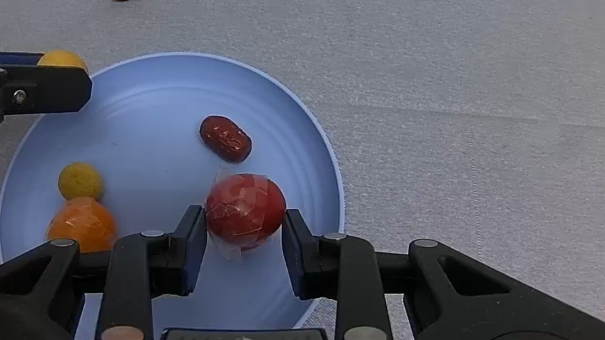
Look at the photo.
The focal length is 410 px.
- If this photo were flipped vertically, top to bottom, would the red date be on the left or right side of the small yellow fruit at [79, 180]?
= right
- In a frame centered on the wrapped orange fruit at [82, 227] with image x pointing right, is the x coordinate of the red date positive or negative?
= positive
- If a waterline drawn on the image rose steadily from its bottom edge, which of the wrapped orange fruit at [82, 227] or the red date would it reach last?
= the red date
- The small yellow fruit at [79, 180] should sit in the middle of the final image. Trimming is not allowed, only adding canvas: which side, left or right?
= left
